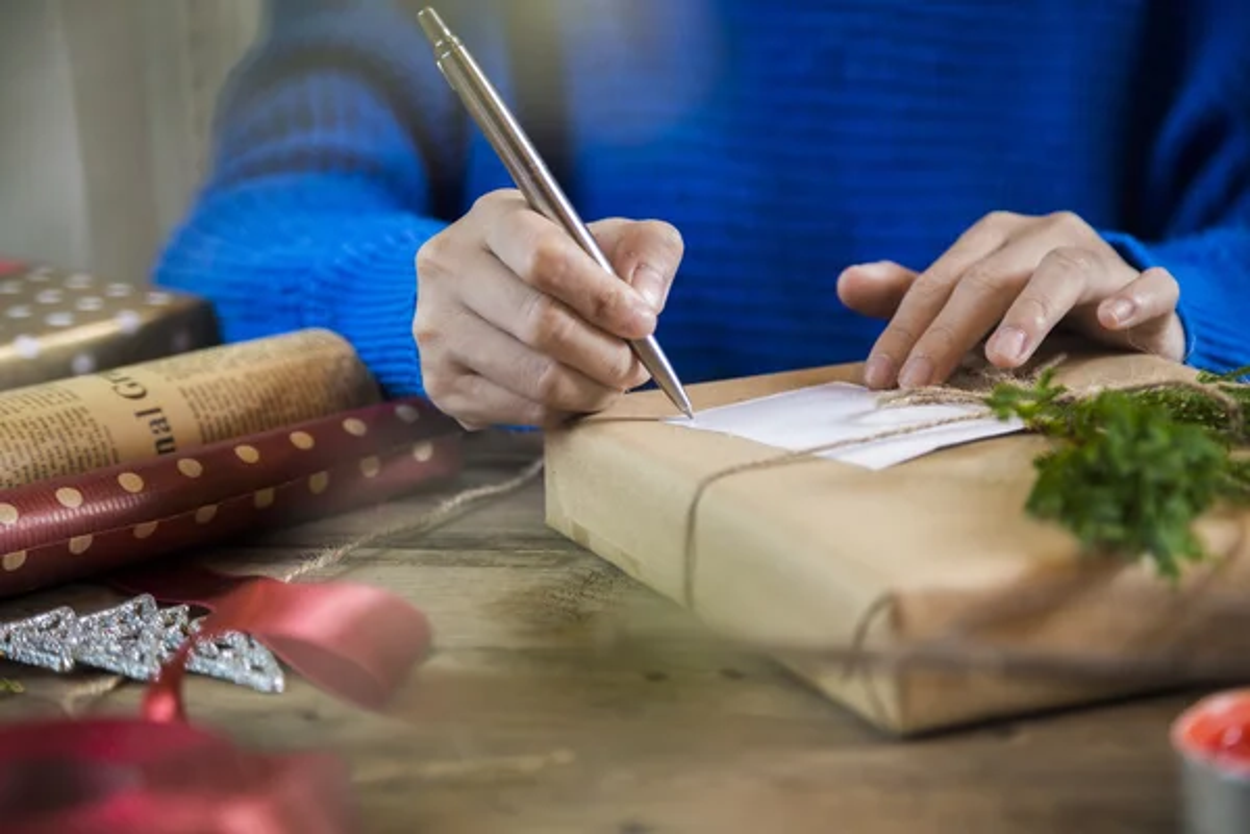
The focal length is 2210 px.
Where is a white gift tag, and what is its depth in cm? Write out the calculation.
Location: (844, 424)
Edges: (669, 420), (1019, 428)
Apparent size = √((1019 − 669)² + (428 − 420)²) = 350 px
Real size ≈ 10.5 cm
Distance from the camera = focal length × real size / apparent size = 2210 × 10.5 / 350 = 66.3 cm
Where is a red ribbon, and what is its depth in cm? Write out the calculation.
Location: (298, 632)
Edges: (115, 582), (428, 649)
Apparent size = √((428 − 115)² + (649 − 582)²) = 320 px
Real size ≈ 8.6 cm
Distance from the camera = focal length × real size / apparent size = 2210 × 8.6 / 320 = 59.4 cm
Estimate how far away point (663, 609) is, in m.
0.628
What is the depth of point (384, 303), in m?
0.825
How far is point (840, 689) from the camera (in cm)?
56.1
